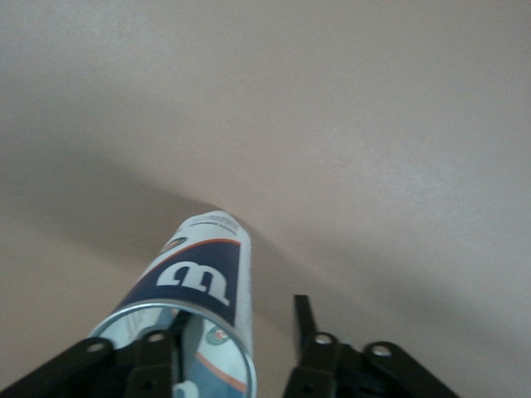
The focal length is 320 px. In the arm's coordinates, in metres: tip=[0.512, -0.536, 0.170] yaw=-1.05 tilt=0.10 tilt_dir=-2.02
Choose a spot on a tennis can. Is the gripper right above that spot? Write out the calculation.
Tennis can: pixel (199, 287)
Spot straight below the gripper: (247, 324)
Gap right in the image ≈ -0.024 m
Gap up in the image ≈ 0.021 m
Image right, in the arm's axes = (cos(yaw), sin(yaw)) = (cos(-1.05), sin(-1.05)) = (0.498, -0.867)
Image up, in the arm's axes = (-sin(yaw), cos(yaw)) = (0.867, 0.498)
Move = gap right × image right + gap up × image up = -0.024 × (0.498, -0.867) + 0.021 × (0.867, 0.498) = (0.006, 0.031) m
Target = tip + move = (0.512, -0.536) + (0.006, 0.031) = (0.518, -0.505) m
Distance to move = √(0.006² + 0.031²) = 0.032 m
Lined up (within 0.02 m)? 0.032 ≥ 0.02, so no
